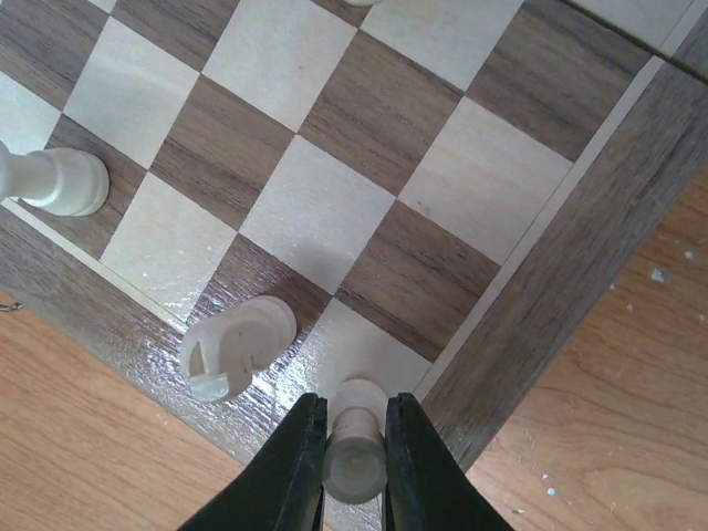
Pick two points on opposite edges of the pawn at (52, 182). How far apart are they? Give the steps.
Real size ≈ 1.6 cm
Opposite edges: (50, 212), (56, 149)
Apparent size = √((56 − 50)² + (212 − 149)²) = 63 px
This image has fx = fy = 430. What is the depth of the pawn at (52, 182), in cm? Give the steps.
Distance from the camera = focal length × real size / apparent size = 430 × 1.6 / 63 = 10.9 cm
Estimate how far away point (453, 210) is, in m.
0.106
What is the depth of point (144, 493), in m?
0.153
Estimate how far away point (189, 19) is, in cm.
11.2
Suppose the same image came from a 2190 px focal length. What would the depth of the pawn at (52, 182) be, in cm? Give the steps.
Distance from the camera = focal length × real size / apparent size = 2190 × 1.6 / 63 = 55.6 cm
